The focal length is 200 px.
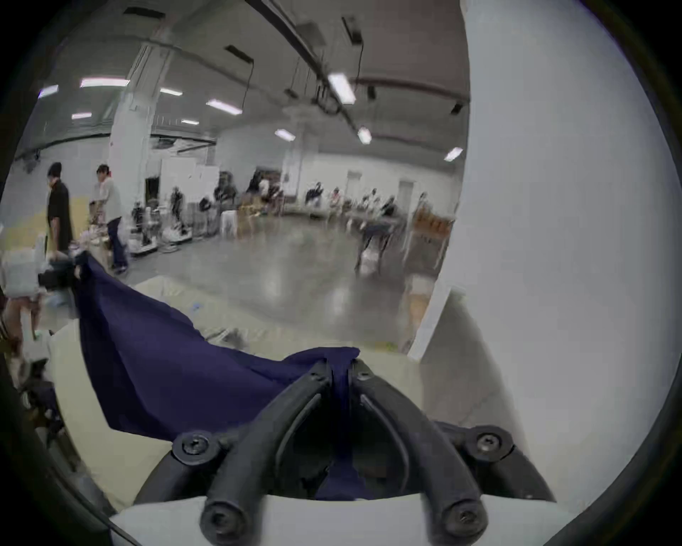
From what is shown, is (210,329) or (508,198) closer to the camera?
(508,198)

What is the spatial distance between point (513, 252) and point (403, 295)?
2474 millimetres

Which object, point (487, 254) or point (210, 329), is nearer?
point (487, 254)

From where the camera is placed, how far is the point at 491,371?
0.357 meters

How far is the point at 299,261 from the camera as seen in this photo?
3.479 m

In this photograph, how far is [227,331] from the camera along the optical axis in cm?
83.4

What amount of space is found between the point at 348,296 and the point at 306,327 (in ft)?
2.800

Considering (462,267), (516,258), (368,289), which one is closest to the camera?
(516,258)

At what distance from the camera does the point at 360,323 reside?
208.4cm

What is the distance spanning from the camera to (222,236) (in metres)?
4.291

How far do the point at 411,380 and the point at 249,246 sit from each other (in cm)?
393.6

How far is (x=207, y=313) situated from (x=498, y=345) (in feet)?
4.356

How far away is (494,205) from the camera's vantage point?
0.526 metres

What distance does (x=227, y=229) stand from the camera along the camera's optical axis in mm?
4208

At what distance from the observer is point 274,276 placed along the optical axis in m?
2.800

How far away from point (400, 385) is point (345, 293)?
1923mm

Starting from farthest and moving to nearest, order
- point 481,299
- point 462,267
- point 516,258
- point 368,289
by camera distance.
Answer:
point 368,289 → point 462,267 → point 481,299 → point 516,258

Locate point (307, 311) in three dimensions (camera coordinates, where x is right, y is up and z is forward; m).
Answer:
(-0.366, -0.413, 2.138)

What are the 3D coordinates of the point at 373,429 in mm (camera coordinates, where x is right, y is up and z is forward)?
(13, -60, 62)

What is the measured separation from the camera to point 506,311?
385 mm

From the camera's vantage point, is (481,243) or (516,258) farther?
(481,243)

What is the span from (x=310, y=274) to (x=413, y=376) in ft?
7.882

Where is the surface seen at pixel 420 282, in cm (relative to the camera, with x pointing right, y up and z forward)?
(136.2, -14.9, 327.9)
